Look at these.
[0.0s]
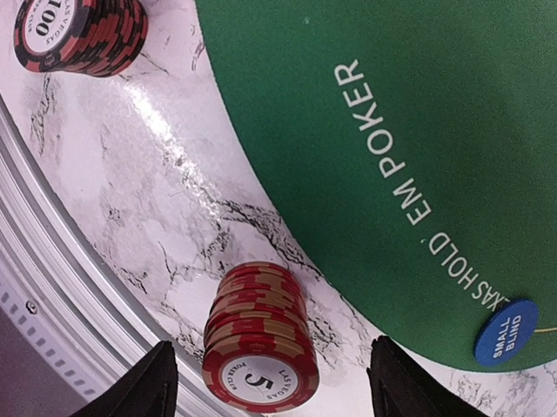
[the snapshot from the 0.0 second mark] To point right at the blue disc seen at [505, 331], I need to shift 13.4 cm to the right and 3.3 cm down.
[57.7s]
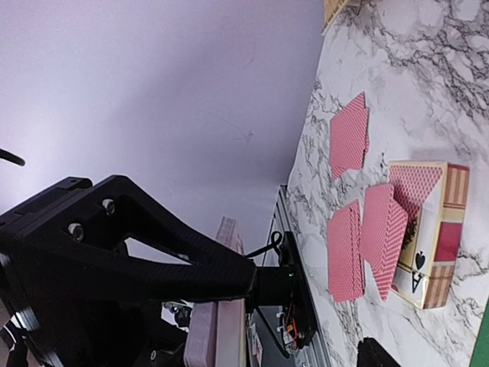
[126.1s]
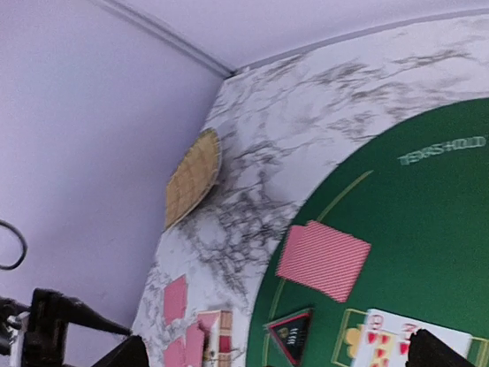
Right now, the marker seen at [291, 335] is 23.6 cm from the gripper tips.
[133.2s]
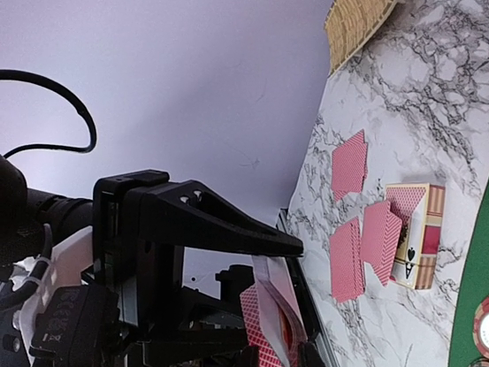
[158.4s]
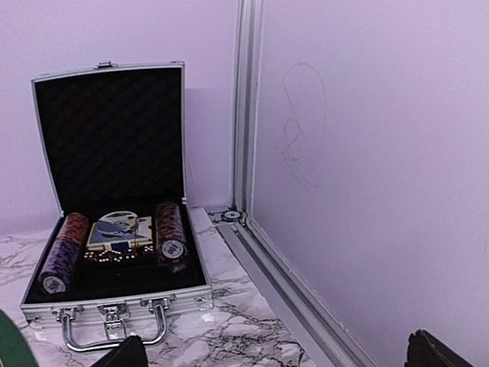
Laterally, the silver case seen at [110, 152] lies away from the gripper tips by 22.0 cm to the left.
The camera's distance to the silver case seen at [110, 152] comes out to 36.4 cm.
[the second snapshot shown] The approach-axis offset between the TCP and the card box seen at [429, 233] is 8.1 cm.
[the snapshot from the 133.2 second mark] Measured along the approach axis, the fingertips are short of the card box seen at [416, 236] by 13.9 cm.
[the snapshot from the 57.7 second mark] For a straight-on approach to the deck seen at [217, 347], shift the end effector 1.8 cm to the left and 1.6 cm up.
